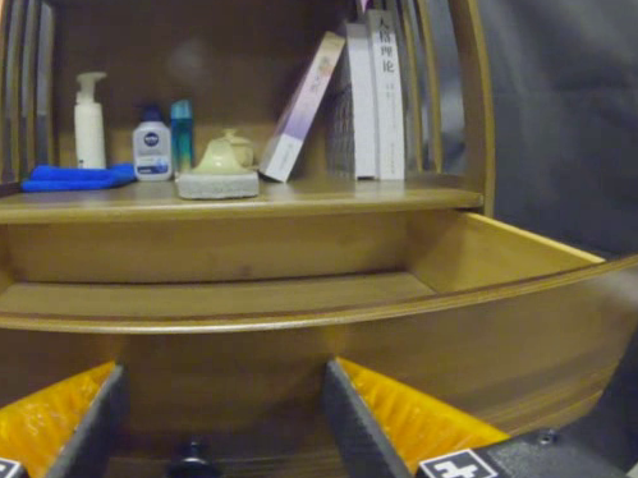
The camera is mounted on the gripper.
### The soft blue cloth at pixel (x=77, y=178) is how far from the camera in centimeters? Leave out the unit.
47.4

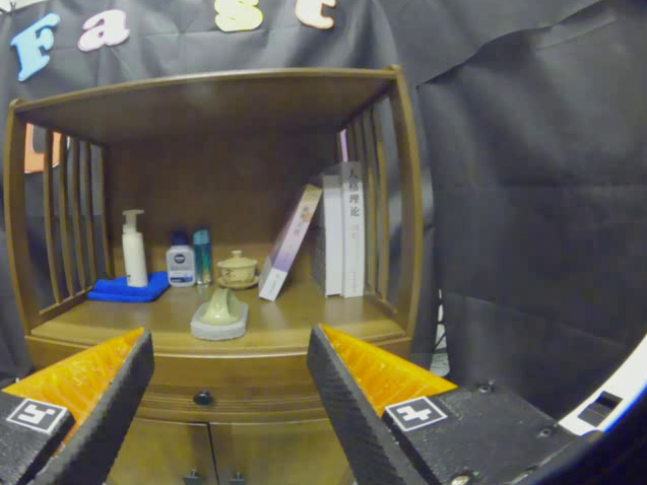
### The dark blue label at pixel (x=179, y=260) is how far from the camera in centimeters? Leave out the unit.
64.3

